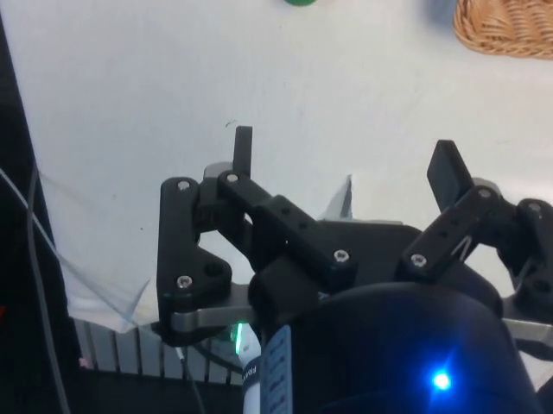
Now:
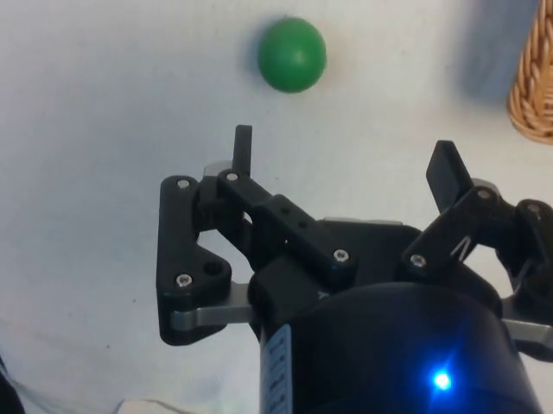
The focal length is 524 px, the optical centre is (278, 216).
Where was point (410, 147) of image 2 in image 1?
[388, 63]
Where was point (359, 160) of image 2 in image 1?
[349, 72]
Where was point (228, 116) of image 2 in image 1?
[251, 30]
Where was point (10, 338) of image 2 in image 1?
[64, 218]
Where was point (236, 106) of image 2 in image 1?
[257, 21]
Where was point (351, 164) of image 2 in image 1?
[342, 75]
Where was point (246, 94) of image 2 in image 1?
[265, 12]
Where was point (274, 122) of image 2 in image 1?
[285, 37]
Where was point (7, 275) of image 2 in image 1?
[69, 159]
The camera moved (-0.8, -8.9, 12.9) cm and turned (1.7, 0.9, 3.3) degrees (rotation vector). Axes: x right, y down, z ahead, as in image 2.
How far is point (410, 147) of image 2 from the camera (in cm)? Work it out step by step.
Match in image 1: (388, 63)
Lens distortion: small
With the camera's turn undone = (388, 63) rotated by (-1.7, -0.9, -3.3) degrees = (370, 74)
Parallax in y = 74 - 147 = -73 px
Pixels from centre = 74 - 216 = -142 px
Depth = (focal length * move down - pixels from centre * move ahead) / parallax = (524 * (-8.9) - (-142) * 12.9) / (-73) = (-4663.6 - (-1831.8)) / (-73) = -2831.8 / (-73) = 38.8 cm
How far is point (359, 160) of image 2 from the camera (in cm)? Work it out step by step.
Match in image 1: (349, 72)
Lens distortion: small
With the camera's turn undone = (349, 72) rotated by (-1.7, -0.9, -3.3) degrees = (332, 85)
Parallax in y = 85 - 160 = -75 px
Pixels from centre = 85 - 216 = -131 px
Depth = (focal length * move down - pixels from centre * move ahead) / parallax = (524 * (-8.9) - (-131) * 12.9) / (-75) = (-4663.6 - (-1689.9)) / (-75) = -2973.7 / (-75) = 39.6 cm
